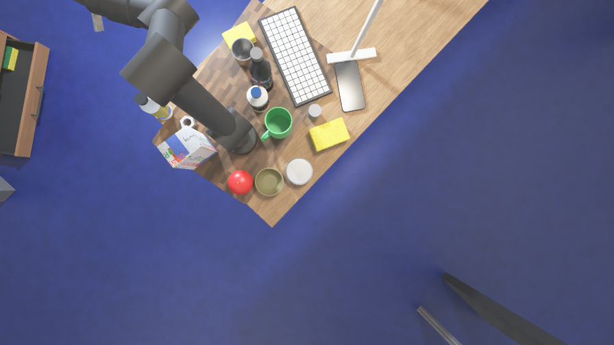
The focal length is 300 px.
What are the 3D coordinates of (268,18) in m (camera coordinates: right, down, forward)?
(-0.120, -0.484, 0.929)

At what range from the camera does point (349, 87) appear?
3.115ft

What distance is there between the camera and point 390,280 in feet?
5.354

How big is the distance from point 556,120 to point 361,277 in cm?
144.7

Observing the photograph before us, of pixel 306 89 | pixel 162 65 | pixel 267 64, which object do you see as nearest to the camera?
pixel 162 65

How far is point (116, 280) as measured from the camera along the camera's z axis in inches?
60.65

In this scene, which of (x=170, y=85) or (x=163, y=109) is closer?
(x=170, y=85)

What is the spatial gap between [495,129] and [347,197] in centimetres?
93.9

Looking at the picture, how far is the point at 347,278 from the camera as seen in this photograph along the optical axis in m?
1.617

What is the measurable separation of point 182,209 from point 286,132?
0.983 metres

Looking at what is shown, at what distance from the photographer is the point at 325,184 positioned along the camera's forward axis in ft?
5.315

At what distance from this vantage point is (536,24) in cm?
171.7

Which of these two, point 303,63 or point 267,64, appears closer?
point 267,64

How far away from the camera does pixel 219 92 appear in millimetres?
931

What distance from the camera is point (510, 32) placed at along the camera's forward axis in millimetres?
1706

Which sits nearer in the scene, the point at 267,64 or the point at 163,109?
the point at 267,64

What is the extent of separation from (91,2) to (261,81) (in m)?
0.397

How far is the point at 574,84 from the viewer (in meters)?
1.724

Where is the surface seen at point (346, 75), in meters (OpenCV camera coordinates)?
(0.127, -0.312, 0.950)

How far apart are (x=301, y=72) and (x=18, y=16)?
1.678 metres

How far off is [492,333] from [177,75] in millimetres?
2023

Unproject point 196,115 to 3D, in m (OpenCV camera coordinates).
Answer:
(-0.225, -0.116, 0.601)

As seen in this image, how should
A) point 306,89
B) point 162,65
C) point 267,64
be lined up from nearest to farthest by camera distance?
point 162,65 < point 267,64 < point 306,89
